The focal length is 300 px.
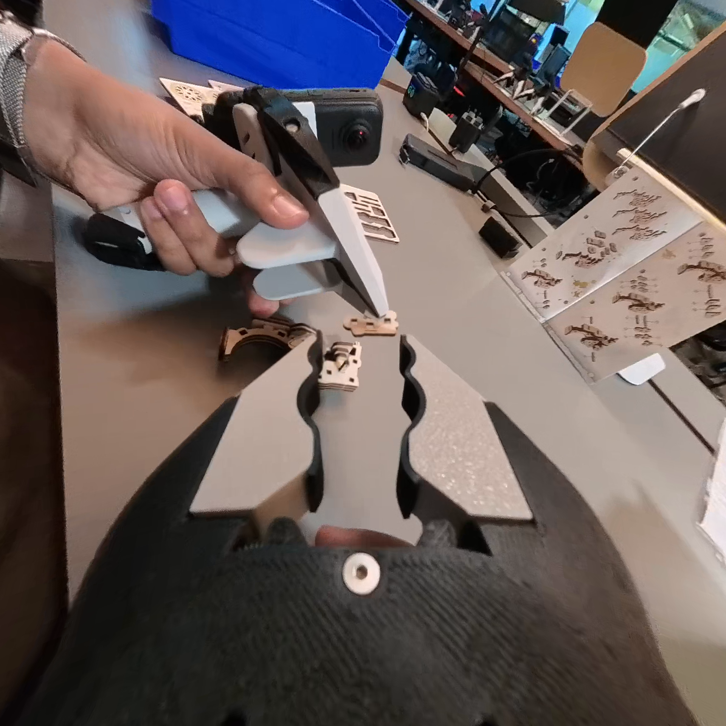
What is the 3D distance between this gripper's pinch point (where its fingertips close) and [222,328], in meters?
0.101

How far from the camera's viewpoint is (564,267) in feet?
1.195

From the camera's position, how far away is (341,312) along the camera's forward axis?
24.9 centimetres

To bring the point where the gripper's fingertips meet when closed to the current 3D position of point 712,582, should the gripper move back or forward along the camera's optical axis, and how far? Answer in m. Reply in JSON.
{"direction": "forward", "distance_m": 0.098}

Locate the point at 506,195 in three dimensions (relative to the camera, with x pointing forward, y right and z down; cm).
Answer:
(61.9, 29.1, -34.0)

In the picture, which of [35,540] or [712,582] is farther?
[712,582]

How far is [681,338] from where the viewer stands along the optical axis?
0.976ft

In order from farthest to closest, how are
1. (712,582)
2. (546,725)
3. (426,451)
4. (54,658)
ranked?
(712,582) > (54,658) > (426,451) > (546,725)

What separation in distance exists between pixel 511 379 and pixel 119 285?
0.315m

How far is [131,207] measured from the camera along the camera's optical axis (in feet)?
0.531

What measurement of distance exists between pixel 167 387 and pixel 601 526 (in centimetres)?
18.6

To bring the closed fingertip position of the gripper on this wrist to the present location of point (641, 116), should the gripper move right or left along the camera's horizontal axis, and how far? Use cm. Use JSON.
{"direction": "right", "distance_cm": 31.2}

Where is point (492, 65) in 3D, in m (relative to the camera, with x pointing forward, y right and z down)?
(1.870, 0.798, -1.829)

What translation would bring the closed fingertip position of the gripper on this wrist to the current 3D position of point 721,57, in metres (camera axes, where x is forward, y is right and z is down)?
(0.158, 0.366, -0.297)

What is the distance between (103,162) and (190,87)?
255 millimetres

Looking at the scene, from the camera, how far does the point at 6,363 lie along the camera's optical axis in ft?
0.461

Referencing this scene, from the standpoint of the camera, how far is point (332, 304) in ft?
0.820

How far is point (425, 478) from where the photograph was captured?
0.069 meters

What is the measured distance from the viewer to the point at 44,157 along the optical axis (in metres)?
0.151

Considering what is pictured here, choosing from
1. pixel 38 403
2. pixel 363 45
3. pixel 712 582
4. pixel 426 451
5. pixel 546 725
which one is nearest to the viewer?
pixel 546 725

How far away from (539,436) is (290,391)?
250 millimetres

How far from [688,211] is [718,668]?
1.237ft

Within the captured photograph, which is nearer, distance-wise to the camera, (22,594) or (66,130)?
(22,594)

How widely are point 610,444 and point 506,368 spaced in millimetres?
127

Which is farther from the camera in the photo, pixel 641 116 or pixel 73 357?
pixel 641 116

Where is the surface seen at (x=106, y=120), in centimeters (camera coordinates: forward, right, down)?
(14.0, -11.8, -11.2)

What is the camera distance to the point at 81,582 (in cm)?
11.4
